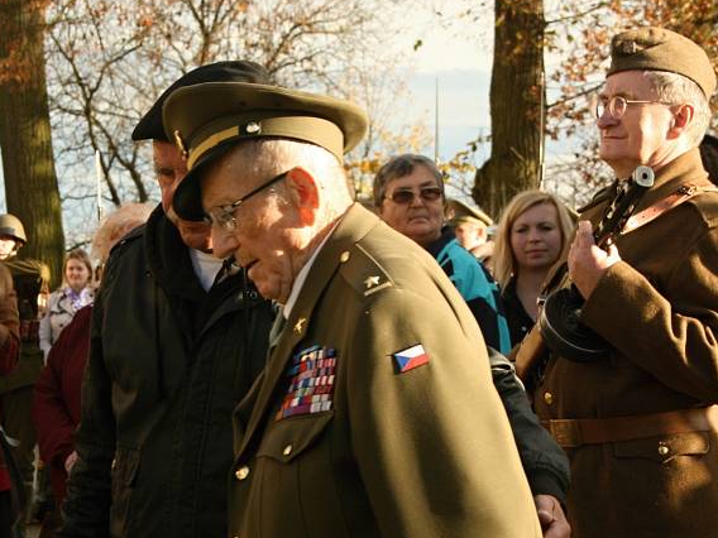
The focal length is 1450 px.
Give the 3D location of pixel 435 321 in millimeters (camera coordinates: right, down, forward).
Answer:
(125, 86, 2359)

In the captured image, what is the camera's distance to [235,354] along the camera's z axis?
3282 mm

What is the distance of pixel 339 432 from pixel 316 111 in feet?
2.14

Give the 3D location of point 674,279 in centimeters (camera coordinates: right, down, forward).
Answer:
(84, 3, 388)

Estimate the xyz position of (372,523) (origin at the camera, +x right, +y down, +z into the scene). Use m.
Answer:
(0.02, 0.42, 2.38)

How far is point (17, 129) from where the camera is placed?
17.1m

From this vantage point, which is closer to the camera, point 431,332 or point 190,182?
point 431,332

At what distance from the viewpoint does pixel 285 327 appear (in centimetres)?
264

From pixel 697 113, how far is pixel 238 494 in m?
2.13

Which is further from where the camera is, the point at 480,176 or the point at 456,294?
the point at 480,176

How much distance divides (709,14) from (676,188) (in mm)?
13818

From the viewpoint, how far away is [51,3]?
17957mm

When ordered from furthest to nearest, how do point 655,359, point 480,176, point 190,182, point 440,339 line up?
1. point 480,176
2. point 655,359
3. point 190,182
4. point 440,339

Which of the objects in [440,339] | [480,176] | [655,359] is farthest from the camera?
[480,176]

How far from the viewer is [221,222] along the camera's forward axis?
8.88 ft

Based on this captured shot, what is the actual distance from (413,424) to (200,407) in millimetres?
1063

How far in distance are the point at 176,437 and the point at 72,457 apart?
49.6 inches

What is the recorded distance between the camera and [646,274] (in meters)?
3.96

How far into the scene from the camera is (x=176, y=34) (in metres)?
21.4

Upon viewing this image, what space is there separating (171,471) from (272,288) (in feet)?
2.38

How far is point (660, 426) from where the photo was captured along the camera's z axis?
390 centimetres

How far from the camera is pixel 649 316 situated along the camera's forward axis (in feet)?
12.2

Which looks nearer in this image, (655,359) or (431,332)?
(431,332)
